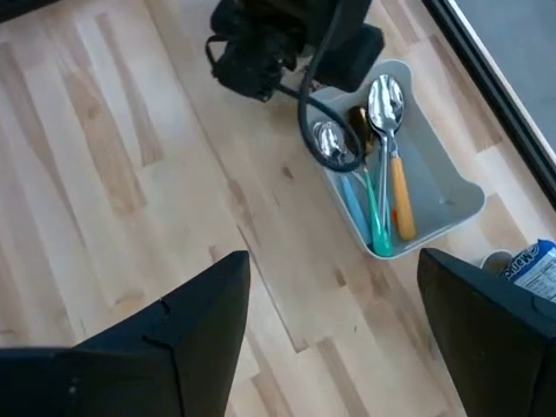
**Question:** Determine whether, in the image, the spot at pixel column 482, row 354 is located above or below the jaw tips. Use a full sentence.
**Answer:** The spot at pixel column 482, row 354 appears below the jaw tips in the image.

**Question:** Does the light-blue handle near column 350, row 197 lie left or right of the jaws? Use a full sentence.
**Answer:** Horizontally, the light-blue handle near column 350, row 197 is offset from the gripper to the right.

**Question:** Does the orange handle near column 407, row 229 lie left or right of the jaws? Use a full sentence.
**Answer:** Horizontally, the orange handle near column 407, row 229 is offset from the gripper to the right.

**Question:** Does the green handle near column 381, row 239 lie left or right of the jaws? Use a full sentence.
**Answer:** Horizontally, the green handle near column 381, row 239 is offset from the gripper to the right.

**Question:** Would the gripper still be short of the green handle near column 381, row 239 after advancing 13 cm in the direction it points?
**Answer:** yep

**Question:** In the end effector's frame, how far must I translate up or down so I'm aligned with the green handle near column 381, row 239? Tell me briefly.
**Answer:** It's 133 mm down in the gripper's frame.

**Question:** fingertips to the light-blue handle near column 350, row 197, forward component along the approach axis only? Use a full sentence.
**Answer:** Along the gripper's pointing direction, the light-blue handle near column 350, row 197 lies ahead of the fingertips by 338 mm.

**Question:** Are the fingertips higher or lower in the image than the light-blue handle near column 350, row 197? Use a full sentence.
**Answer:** In the image, the fingertips appear lower than the light-blue handle near column 350, row 197.

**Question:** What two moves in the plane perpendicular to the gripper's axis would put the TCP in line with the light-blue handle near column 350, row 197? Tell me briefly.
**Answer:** You'd move 42 mm to the right and 95 mm down.

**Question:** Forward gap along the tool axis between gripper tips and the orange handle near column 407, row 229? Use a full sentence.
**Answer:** Along the tool axis, the orange handle near column 407, row 229 sits beyond the tool tip by 306 mm.

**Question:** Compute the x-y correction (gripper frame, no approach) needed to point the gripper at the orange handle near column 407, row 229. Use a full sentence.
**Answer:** The gripper should go 106 mm to the right and 124 mm down.

